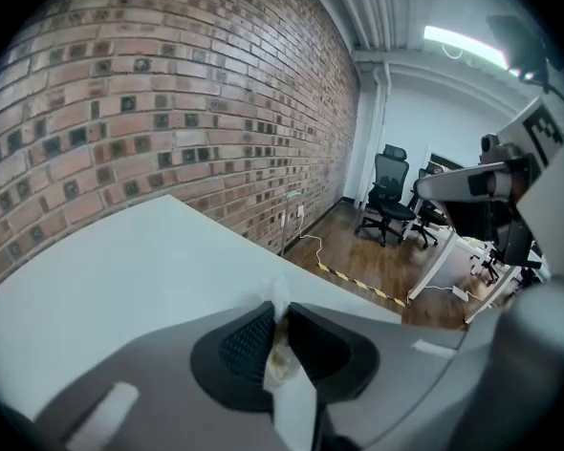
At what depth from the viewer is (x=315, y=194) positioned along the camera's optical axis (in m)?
1.491

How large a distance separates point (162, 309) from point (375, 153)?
2.898 m

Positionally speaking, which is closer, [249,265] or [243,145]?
[249,265]

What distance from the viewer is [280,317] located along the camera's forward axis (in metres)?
0.098

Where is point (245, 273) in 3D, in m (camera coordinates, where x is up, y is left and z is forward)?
(-0.057, 0.044, 0.162)

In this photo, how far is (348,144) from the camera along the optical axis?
207.6 cm

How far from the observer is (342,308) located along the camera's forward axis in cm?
12.6

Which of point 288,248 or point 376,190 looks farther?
point 376,190

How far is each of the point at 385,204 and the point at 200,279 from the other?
195.8cm

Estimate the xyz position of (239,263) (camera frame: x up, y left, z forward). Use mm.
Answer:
(-48, 54, 175)

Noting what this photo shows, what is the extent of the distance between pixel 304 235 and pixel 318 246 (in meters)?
0.222

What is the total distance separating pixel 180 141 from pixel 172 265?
41.9 cm

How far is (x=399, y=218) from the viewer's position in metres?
1.365

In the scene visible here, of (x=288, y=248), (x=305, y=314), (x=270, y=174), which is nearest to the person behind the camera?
(x=305, y=314)

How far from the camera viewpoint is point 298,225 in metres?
1.370

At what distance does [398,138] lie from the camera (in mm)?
1845

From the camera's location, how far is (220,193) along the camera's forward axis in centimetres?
56.6

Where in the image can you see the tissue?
[277, 343]
